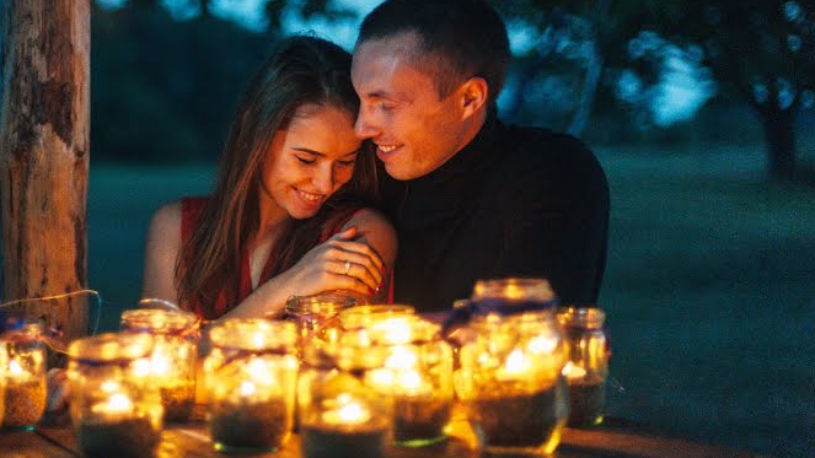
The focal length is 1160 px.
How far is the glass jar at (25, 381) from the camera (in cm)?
228.1
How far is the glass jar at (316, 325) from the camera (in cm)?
243.9
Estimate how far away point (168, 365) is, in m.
2.342
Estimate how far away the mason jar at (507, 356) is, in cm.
199.7
